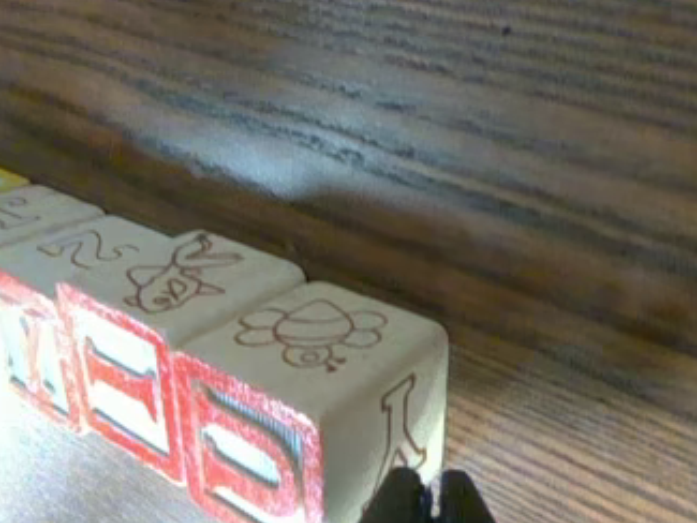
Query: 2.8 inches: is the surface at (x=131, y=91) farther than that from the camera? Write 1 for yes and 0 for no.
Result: 1
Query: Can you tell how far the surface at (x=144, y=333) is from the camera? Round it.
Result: roughly 4 inches
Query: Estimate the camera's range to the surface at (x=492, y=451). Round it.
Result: roughly 4 inches
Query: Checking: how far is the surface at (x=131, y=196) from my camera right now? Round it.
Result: roughly 6 inches
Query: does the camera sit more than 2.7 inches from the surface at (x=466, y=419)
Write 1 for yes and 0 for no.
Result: 1
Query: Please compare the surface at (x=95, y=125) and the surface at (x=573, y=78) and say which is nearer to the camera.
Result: the surface at (x=573, y=78)
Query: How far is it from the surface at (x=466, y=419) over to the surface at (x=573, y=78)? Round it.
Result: roughly 2 inches
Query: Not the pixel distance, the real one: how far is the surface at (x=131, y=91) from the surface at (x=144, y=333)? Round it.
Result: roughly 2 inches
